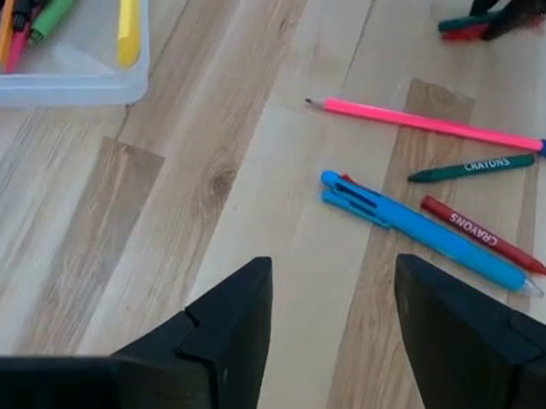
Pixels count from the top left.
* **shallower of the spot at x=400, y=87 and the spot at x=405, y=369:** The spot at x=405, y=369
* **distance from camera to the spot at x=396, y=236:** 262 millimetres
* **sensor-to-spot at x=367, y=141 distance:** 280 millimetres
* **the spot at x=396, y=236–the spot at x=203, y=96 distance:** 149 millimetres
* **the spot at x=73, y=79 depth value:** 246 millimetres
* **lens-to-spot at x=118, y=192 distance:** 259 millimetres
